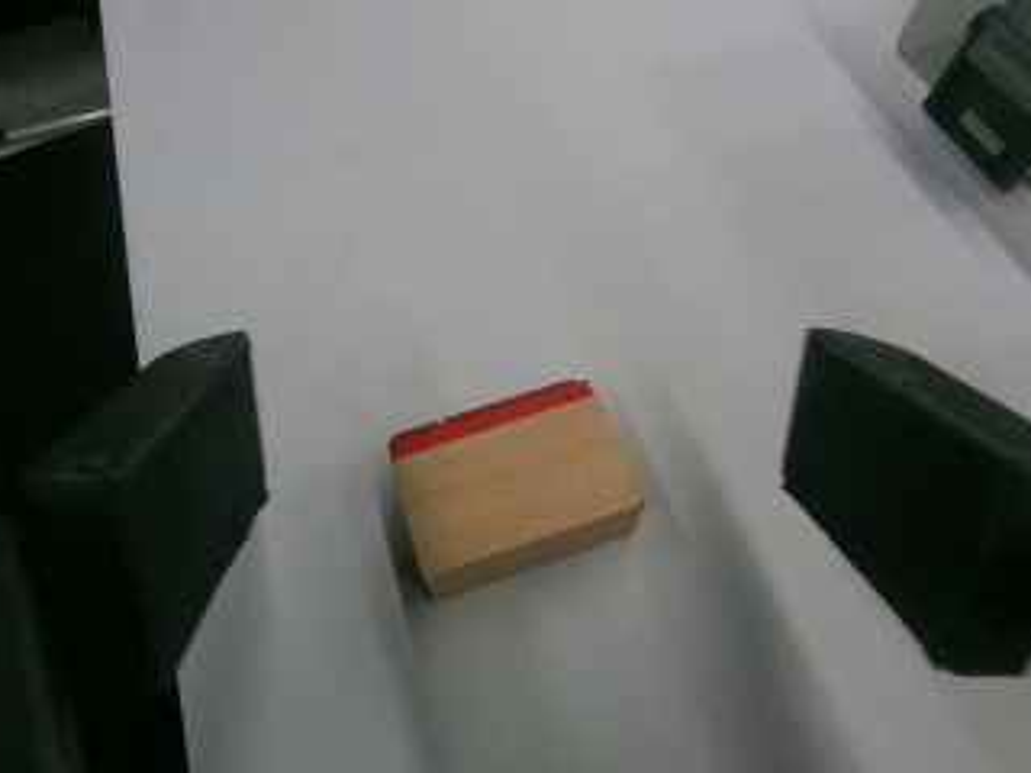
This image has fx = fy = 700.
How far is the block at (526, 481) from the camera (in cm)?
10.7
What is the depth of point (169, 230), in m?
0.157
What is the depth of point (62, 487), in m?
0.065
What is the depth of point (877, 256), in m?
0.143
